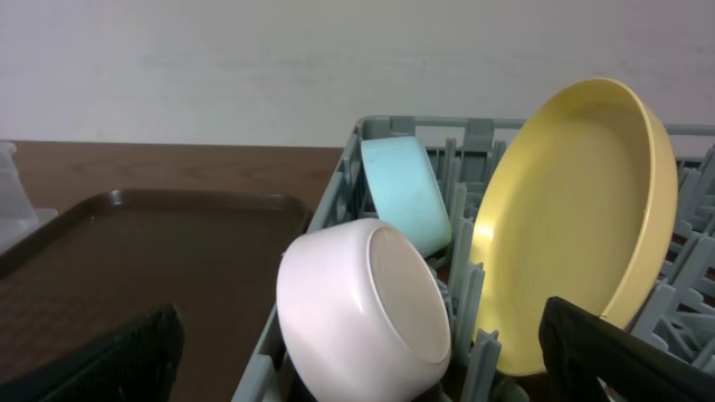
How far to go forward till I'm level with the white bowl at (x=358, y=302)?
62 mm

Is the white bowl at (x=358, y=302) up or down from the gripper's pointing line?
down

